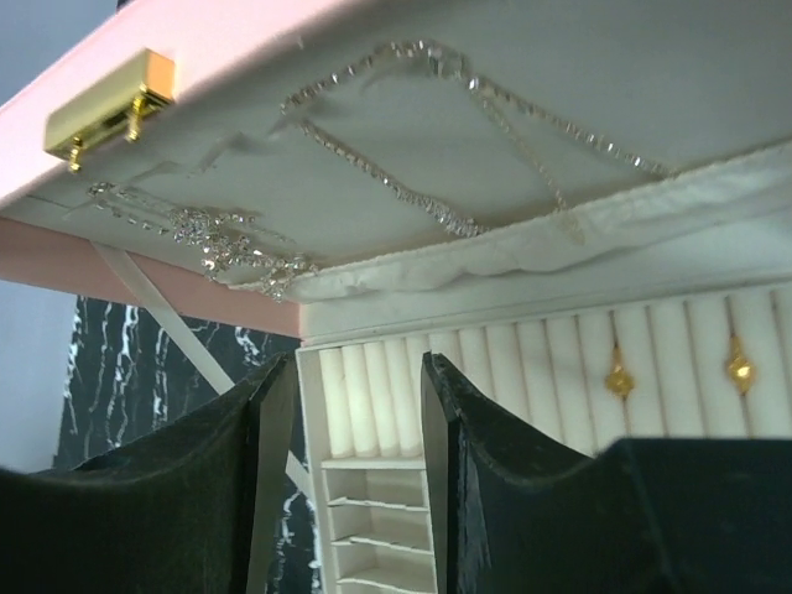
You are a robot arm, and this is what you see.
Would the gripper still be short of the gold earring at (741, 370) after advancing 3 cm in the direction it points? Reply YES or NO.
NO.
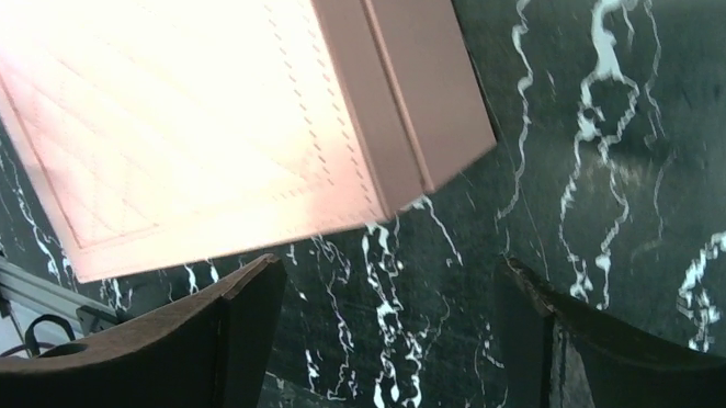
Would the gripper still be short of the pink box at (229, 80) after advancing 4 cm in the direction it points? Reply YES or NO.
YES.
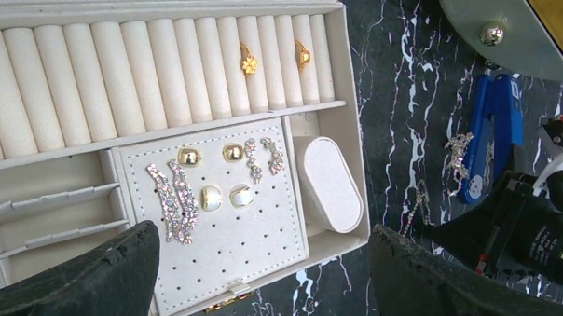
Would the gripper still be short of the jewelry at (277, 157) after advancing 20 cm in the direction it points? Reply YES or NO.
NO.
